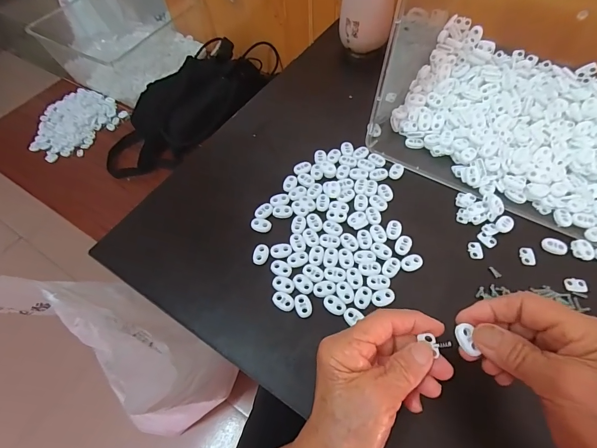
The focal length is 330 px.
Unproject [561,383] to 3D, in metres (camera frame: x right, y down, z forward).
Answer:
(0.148, 0.089, 0.188)

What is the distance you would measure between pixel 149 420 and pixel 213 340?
28.50 inches

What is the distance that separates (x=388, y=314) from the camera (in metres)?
0.232

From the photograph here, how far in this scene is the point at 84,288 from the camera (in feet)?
2.022

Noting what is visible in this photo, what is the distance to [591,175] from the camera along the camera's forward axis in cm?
36.4

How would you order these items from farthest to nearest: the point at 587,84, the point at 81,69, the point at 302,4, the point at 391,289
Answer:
the point at 81,69, the point at 302,4, the point at 587,84, the point at 391,289

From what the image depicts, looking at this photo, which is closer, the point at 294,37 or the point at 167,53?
the point at 294,37

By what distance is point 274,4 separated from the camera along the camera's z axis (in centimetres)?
70.9

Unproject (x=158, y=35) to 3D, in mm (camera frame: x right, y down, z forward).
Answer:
(-336, -453, 801)

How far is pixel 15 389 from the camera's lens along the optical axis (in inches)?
42.86

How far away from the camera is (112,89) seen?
825 millimetres

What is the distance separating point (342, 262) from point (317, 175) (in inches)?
4.65

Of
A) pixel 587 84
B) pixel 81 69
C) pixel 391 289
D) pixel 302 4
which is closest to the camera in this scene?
pixel 391 289

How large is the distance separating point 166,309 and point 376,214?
0.785 feet

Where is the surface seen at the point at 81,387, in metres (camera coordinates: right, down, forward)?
(-0.867, 0.652, 1.337)

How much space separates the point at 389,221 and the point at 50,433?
1529 mm

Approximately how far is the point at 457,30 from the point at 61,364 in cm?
156.4

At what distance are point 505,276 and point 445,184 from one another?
0.119 metres

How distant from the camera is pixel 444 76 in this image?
41.7cm

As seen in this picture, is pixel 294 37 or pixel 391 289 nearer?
pixel 391 289

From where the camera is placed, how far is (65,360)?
4.121ft

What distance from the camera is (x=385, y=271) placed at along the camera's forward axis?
13.23 inches

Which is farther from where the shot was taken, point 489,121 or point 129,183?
point 129,183
